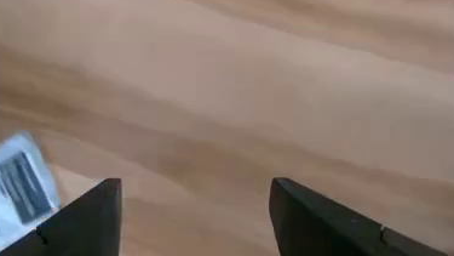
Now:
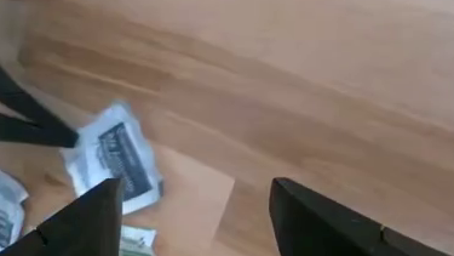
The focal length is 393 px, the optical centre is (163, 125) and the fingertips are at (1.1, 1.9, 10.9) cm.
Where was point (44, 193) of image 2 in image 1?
out of view
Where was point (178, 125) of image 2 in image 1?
[81, 153]
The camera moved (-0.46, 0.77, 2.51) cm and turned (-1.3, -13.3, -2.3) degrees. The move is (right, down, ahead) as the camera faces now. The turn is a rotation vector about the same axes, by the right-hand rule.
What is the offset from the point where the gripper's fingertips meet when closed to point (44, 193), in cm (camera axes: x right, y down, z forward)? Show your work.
Match in image 1: out of view, so can't triangulate
Estimated depth ≈ 22.8 cm
Right of the camera = (x − centre x) × depth / focal length = (44 − 163) × 22.8 / 393 = -6.9 cm
Down from the camera = (y − centre y) × depth / focal length = (193 − 125) × 22.8 / 393 = 3.9 cm
Offset = (right, down, depth) − fingertips = (-6.9, 3.9, 22.8) − (1.1, 1.9, 10.9) = (-8.0, 2.0, 11.9) cm
Between the fingers? no
